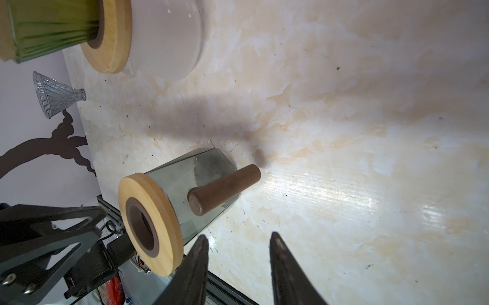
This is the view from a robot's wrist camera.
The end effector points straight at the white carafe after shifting 7 centimeters left and 10 centimeters up.
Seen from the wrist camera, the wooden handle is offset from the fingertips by 1 centimeter left.
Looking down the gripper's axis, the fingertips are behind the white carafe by 14 centimeters.
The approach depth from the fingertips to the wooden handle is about 5 centimeters.
